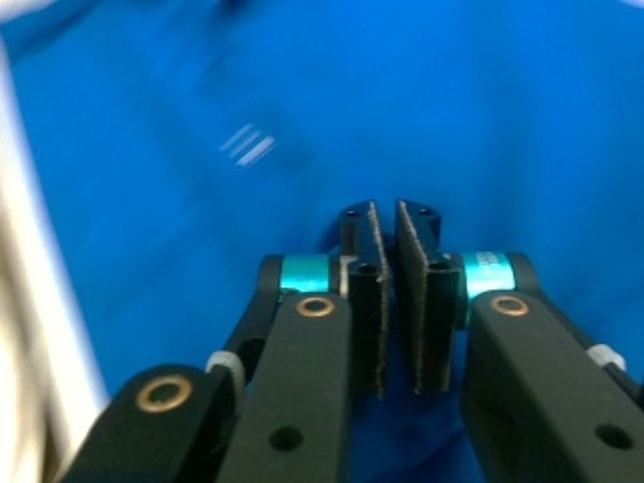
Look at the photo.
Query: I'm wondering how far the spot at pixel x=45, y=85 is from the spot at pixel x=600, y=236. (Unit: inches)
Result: 9.6
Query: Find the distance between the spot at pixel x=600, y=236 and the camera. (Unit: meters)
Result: 0.133
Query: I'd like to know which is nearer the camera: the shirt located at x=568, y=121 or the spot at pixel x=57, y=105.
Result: shirt located at x=568, y=121
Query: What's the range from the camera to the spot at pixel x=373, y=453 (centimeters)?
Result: 13.1
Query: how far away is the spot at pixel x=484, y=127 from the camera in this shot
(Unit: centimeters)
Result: 15.1
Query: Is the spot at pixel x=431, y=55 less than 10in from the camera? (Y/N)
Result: Y
